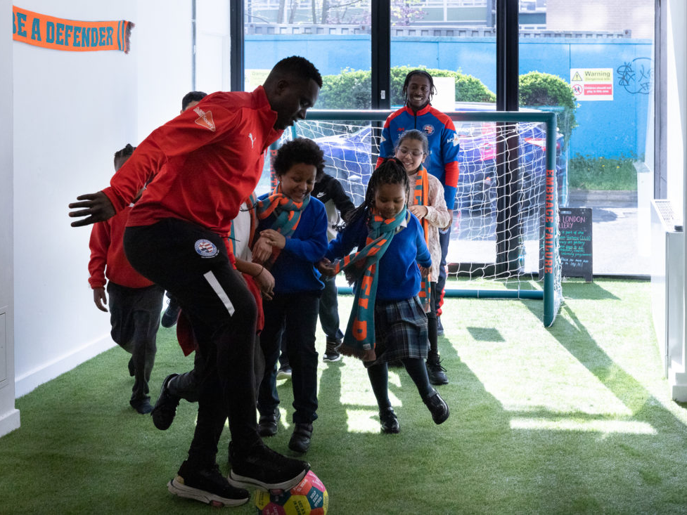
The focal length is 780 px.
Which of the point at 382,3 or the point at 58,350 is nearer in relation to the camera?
the point at 58,350

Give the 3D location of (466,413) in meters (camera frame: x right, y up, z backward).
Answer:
(0.52, -0.66, -3.34)

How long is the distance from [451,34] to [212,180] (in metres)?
5.05

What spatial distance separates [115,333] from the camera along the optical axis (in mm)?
3426

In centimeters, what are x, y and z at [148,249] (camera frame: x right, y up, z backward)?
(-55, 2, -220)

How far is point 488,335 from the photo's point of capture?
487 centimetres

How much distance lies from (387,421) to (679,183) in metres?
1.80

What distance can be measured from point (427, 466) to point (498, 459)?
0.87 ft

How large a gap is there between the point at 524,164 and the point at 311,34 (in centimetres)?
219

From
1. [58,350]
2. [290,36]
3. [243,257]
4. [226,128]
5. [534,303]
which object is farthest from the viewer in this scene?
[290,36]

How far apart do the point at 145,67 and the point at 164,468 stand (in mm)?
3161

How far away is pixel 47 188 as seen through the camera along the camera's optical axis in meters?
3.89

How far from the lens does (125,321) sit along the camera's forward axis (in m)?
3.40

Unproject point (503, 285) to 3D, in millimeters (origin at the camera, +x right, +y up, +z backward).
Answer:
(1309, -231, -6461)

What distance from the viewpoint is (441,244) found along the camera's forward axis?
4.45 metres

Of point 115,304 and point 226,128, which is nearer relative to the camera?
point 226,128

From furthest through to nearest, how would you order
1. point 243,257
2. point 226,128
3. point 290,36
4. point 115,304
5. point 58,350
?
point 290,36
point 58,350
point 115,304
point 243,257
point 226,128

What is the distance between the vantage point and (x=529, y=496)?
246 centimetres

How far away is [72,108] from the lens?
4120 millimetres

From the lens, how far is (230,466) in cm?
259

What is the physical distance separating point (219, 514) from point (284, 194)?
3.96 ft

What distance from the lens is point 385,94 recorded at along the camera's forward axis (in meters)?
6.83

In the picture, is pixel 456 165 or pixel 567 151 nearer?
pixel 456 165
